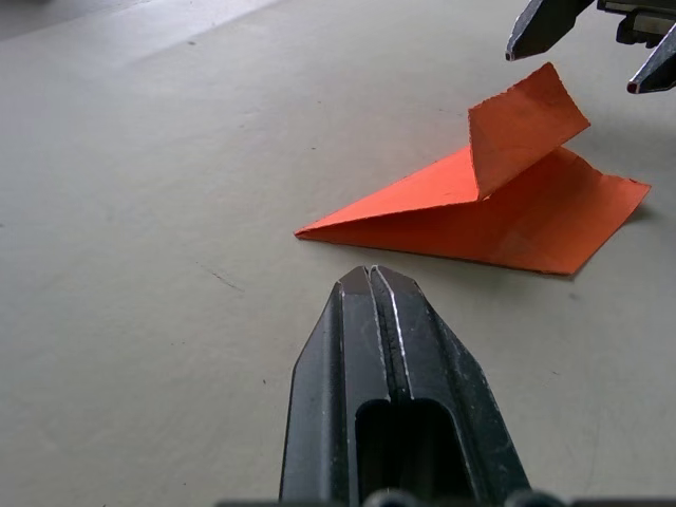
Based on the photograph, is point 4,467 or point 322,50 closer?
point 4,467

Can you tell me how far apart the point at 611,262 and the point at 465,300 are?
71mm

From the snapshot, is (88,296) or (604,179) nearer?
(88,296)

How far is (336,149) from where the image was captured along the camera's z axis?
0.19m

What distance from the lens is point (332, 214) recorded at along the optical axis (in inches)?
6.19

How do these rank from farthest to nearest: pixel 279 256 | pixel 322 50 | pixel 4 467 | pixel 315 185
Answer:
pixel 322 50
pixel 315 185
pixel 279 256
pixel 4 467

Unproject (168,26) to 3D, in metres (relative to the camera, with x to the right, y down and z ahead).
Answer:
(-0.099, -0.130, 0.238)

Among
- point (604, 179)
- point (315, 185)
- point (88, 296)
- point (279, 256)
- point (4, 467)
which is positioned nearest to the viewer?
point (4, 467)

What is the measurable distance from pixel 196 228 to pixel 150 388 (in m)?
0.06

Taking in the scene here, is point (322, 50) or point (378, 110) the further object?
point (322, 50)

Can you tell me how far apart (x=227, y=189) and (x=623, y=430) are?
0.494 feet

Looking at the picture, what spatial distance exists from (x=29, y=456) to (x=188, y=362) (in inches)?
1.51

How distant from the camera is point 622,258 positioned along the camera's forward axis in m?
0.17

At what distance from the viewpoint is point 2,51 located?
0.20m

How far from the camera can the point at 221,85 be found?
207mm

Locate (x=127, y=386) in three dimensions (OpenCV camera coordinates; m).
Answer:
(-0.054, 0.034, 0.105)

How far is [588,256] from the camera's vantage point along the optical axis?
0.16m

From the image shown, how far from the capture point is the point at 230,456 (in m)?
0.10

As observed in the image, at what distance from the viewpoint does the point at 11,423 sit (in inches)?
3.75

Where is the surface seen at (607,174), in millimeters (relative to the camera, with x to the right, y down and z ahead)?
(133, -39, 204)

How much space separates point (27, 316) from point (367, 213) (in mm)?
108

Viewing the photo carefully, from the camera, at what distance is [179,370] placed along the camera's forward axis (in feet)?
0.36
